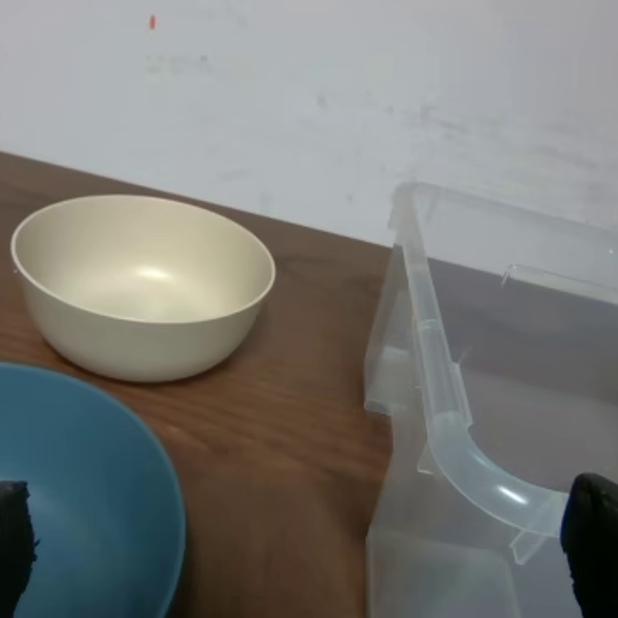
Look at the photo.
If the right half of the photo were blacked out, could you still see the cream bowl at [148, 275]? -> yes
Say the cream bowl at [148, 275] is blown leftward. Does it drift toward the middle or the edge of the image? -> the edge
